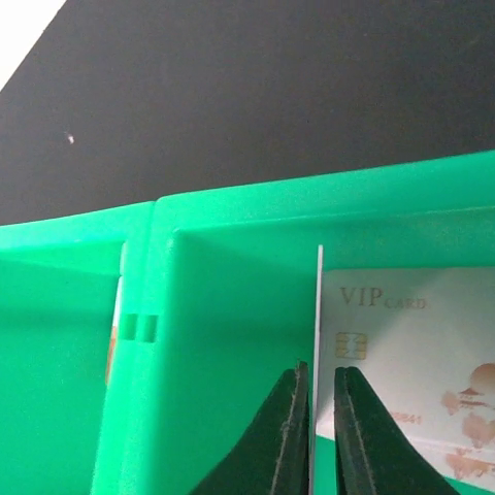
* **alignment offset from the gripper's centerline to the green bin at pixel (241, 222):** 2cm left; 4cm up
